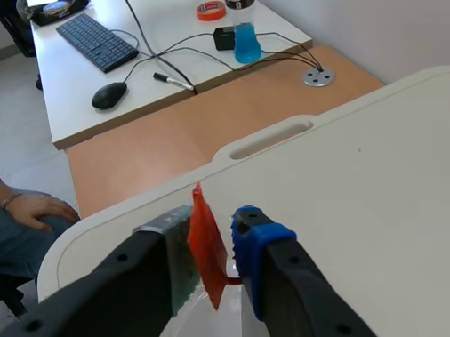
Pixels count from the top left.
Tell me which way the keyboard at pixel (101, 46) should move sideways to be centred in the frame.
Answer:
Right
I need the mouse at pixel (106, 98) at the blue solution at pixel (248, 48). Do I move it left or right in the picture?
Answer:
Right
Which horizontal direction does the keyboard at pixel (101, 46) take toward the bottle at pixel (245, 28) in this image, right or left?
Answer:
Right
